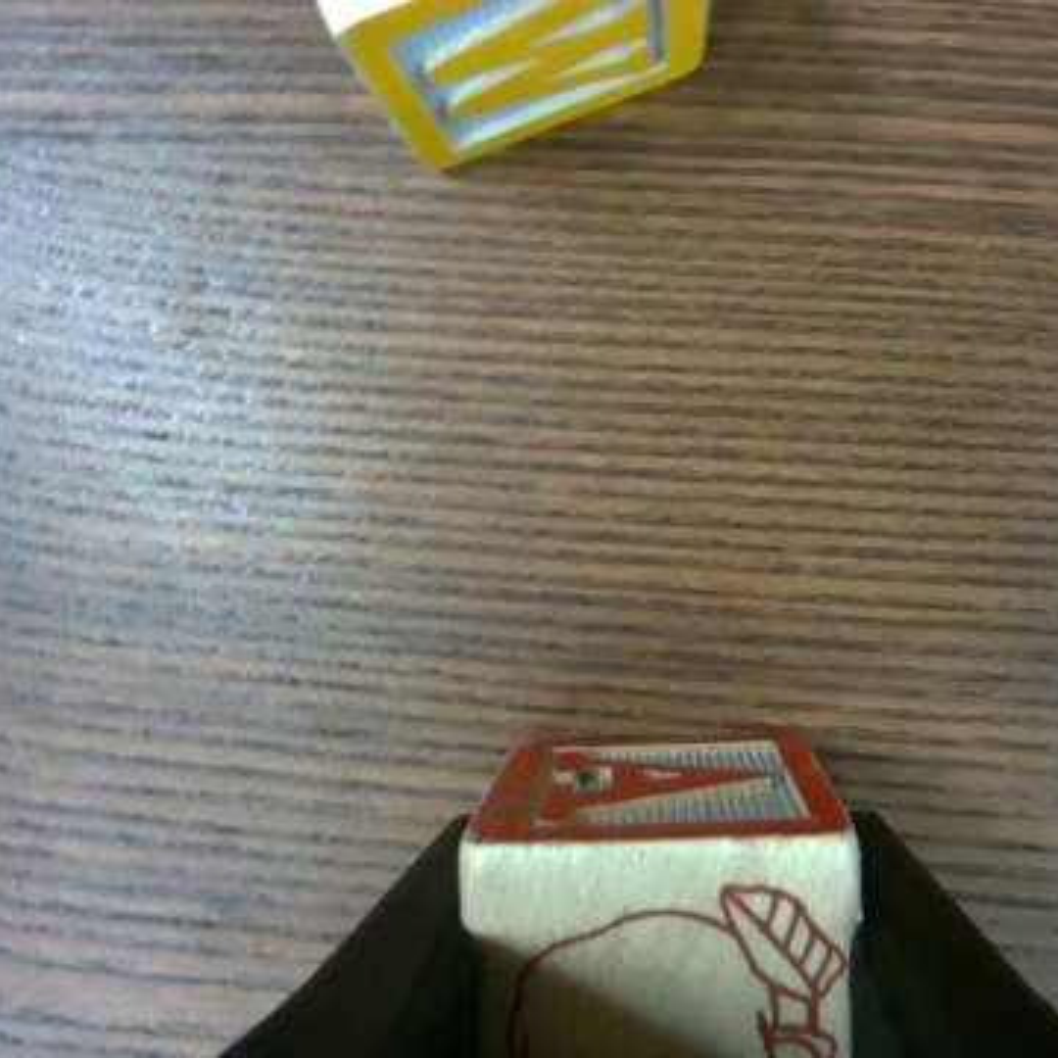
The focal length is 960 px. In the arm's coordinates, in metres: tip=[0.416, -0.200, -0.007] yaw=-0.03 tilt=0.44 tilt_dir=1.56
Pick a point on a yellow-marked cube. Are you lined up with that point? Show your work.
Yellow-marked cube: at (483, 72)
Going straight down, the gripper lands at: (661, 868)
Error right in the picture ~ -0.016 m
Error up in the picture ~ 0.074 m
Picture right, in the arm's axes = (cos(yaw), sin(yaw)) = (cos(-0.03), sin(-0.03)) = (1.000, -0.030)
Picture up, in the arm's axes = (-sin(yaw), cos(yaw)) = (0.030, 1.000)
Move = error right * picture right + error up * picture up = -0.016 * (1.000, -0.030) + 0.074 * (0.030, 1.000) = (-0.014, 0.074) m
New position = tip + move = (0.416, -0.200) + (-0.014, 0.074) = (0.402, -0.126) m
Distance to move = sqrt((-0.014)**2 + 0.074**2) = 0.075 m
Lined up (within 0.02 m)? 0.075 >= 0.02, so no
